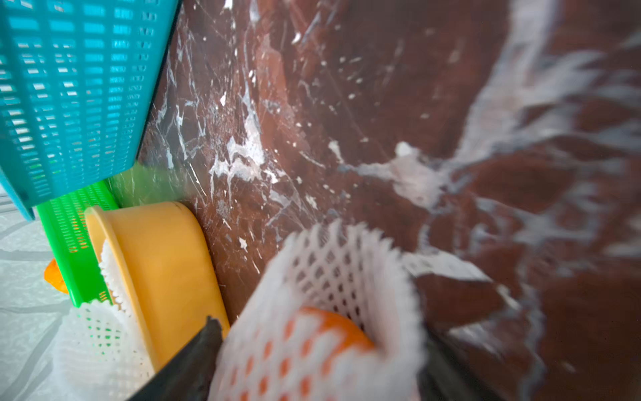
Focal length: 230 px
Q1. From fingertips to the teal basket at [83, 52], what's the distance in centimetres? No need to be exact. Leave out the unit.
A1. 21

